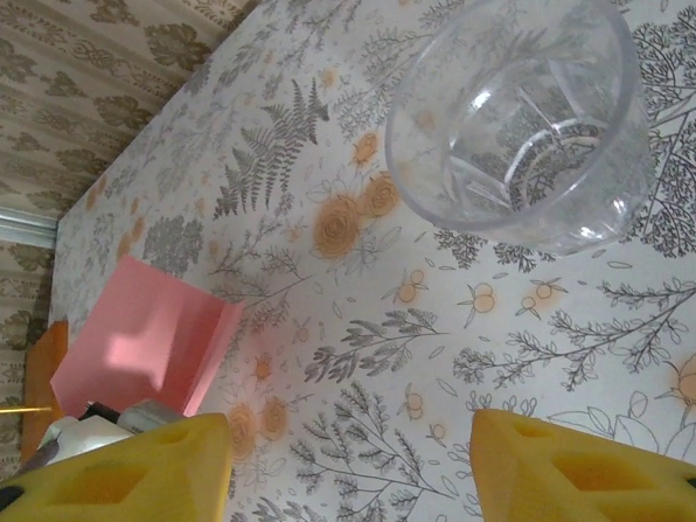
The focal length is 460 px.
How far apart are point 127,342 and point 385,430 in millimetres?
198

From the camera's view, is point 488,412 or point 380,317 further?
point 380,317

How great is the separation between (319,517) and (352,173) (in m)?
0.222

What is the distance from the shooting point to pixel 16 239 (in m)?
0.787

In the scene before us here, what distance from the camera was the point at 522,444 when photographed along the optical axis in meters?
0.073

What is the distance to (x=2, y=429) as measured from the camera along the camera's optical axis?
0.690 m

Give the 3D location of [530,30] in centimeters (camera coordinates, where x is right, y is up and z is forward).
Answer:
(6.6, 8.3, 16.4)

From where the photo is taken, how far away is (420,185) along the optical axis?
17.1 centimetres

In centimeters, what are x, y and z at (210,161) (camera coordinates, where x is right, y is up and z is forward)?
(-13.7, 9.9, 45.2)

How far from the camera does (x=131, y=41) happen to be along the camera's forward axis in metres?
0.494

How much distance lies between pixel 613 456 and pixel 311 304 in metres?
0.256

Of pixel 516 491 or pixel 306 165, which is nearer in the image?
pixel 516 491

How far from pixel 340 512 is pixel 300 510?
0.116 feet

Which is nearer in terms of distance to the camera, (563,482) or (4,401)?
(563,482)

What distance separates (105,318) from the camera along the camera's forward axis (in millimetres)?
326

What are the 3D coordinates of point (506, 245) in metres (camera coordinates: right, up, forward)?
(0.079, 0.008, 0.229)

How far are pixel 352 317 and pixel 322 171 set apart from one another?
0.113 meters

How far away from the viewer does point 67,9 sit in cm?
45.2

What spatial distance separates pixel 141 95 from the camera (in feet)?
1.873

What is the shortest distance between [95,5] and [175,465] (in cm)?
52.9

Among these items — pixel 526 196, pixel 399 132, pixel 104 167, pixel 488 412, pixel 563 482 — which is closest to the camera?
pixel 563 482

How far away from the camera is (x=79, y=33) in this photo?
1.567 ft

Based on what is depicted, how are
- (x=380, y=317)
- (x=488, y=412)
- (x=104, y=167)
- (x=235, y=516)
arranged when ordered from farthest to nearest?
1. (x=104, y=167)
2. (x=235, y=516)
3. (x=380, y=317)
4. (x=488, y=412)
